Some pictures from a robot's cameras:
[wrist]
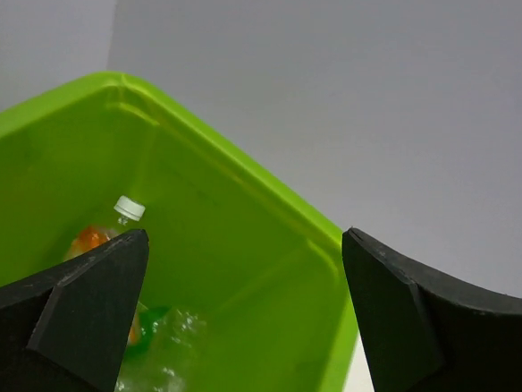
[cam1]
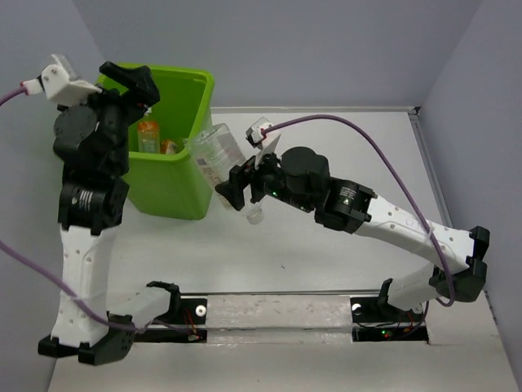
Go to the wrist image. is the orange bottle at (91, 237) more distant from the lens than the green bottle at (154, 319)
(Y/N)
N
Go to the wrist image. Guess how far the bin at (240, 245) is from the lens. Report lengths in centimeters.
~36.1 centimeters
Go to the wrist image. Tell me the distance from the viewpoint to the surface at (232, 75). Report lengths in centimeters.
~51.7 centimeters
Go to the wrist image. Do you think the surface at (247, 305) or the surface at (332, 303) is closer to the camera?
the surface at (332, 303)
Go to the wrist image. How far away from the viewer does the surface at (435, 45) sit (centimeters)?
~40.5 centimeters
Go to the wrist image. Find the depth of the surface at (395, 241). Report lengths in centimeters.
~64.4 centimeters
